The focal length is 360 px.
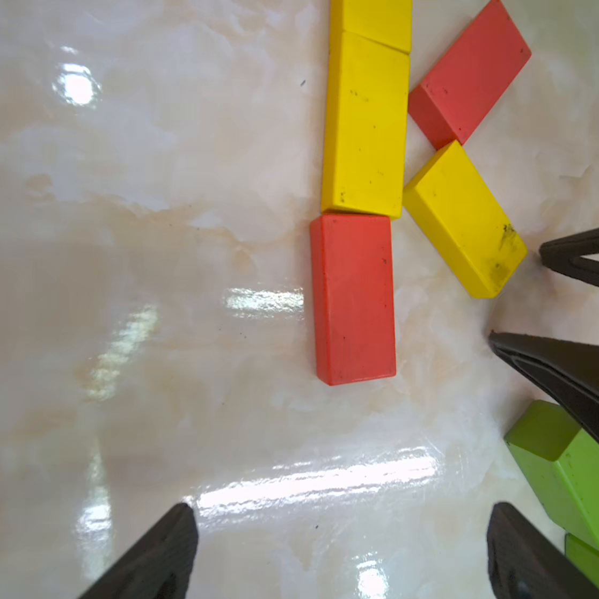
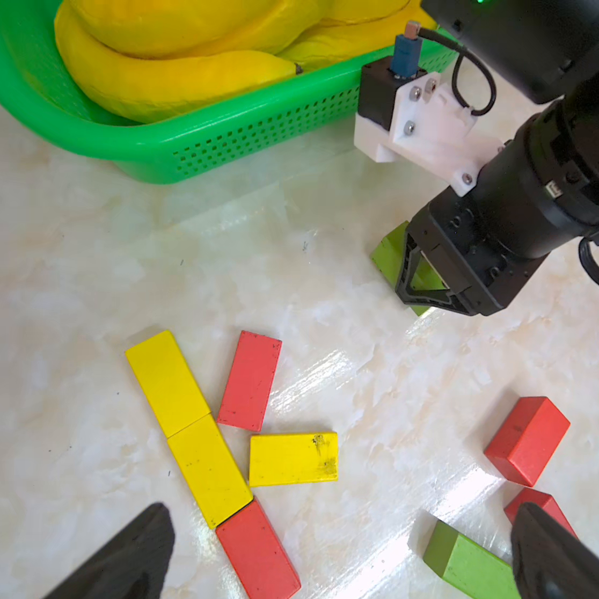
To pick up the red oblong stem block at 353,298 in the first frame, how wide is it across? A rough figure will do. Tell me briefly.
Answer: roughly 31 millimeters
